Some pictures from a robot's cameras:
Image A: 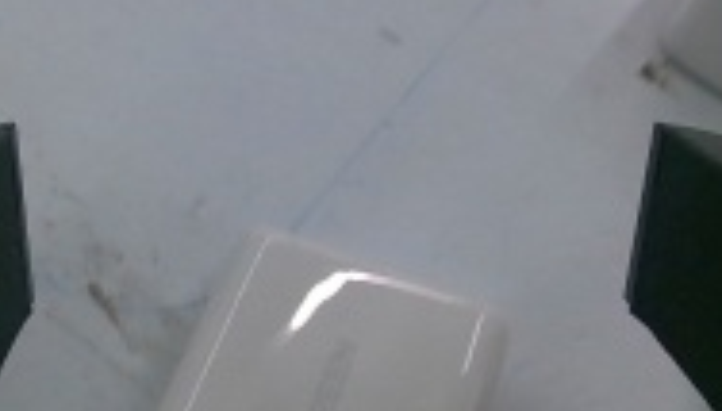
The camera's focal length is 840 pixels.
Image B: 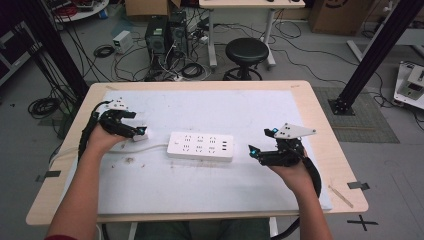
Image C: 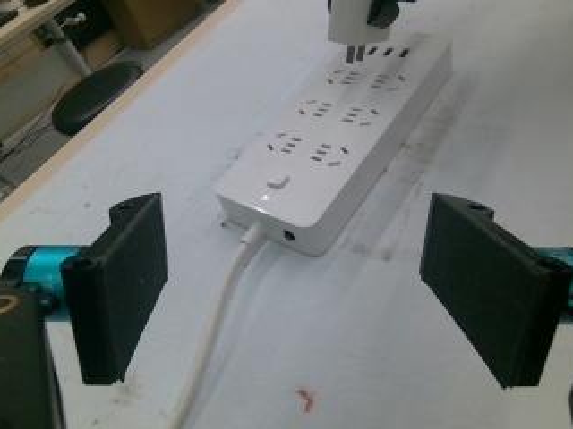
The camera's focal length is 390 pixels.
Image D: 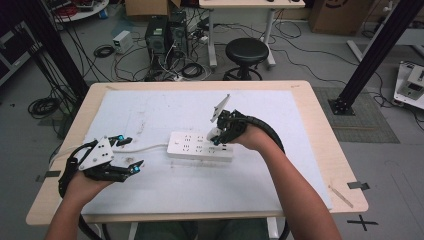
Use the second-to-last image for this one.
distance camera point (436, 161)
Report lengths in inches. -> The camera is 10.8 inches from point (436, 161).
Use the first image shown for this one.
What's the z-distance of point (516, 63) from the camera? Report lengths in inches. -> About 7.5 inches from the camera.
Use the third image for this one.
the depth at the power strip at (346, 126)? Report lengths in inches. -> 10.9 inches or so.
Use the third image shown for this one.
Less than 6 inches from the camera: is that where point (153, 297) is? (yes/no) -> yes
